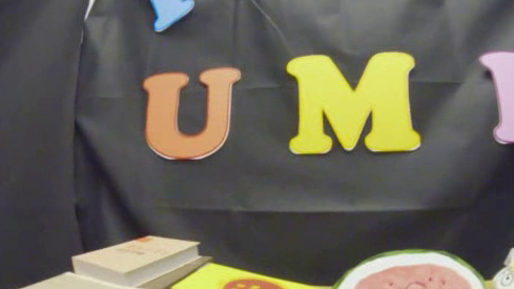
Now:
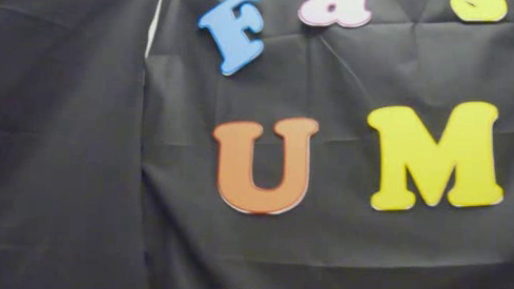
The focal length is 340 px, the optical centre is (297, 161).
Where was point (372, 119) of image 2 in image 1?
[291, 67]
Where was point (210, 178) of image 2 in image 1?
[138, 127]
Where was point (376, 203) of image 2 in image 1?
[294, 147]
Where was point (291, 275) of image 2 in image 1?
[212, 219]
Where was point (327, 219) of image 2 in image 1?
[247, 163]
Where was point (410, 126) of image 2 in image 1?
[327, 74]
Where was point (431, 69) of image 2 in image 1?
[351, 23]
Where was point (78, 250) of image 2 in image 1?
[14, 201]
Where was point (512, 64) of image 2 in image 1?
[433, 20]
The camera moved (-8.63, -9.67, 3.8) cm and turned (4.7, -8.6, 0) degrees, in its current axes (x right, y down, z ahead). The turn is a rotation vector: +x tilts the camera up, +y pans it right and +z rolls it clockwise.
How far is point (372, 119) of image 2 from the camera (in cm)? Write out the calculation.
Match in image 1: (291, 67)
Lens distortion: too large to triangulate
Depth ≈ 93.2 cm
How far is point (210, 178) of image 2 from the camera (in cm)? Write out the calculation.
Match in image 1: (138, 127)
Lens distortion: too large to triangulate
Depth ≈ 106.3 cm
